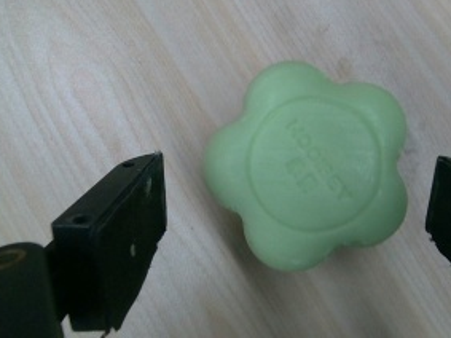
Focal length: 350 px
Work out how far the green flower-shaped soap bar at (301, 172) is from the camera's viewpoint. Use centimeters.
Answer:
9.9 cm or so.
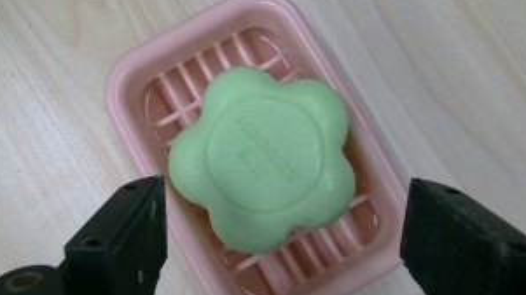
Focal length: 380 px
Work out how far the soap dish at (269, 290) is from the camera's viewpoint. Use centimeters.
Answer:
15.8 cm or so.
